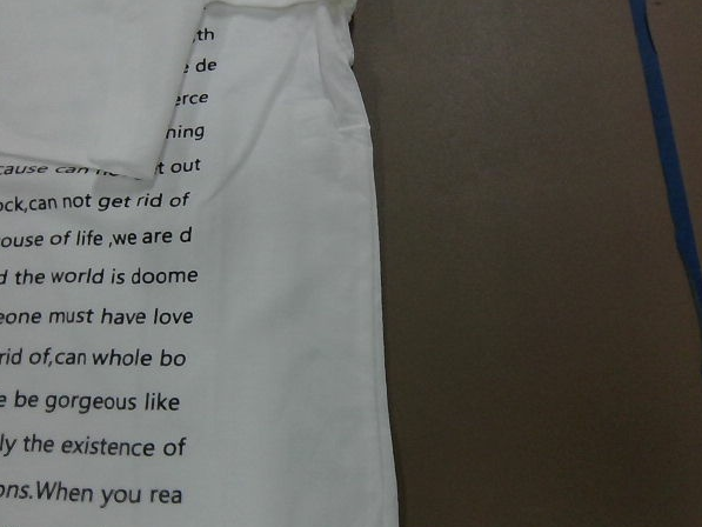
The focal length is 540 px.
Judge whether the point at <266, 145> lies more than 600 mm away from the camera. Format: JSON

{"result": false}

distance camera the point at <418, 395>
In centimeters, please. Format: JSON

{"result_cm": 27.7}

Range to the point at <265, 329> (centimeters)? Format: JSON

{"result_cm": 29.0}

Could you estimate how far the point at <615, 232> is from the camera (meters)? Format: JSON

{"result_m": 0.291}

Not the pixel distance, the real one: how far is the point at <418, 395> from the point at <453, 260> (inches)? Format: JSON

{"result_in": 2.9}

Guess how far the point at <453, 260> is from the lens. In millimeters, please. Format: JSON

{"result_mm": 294}

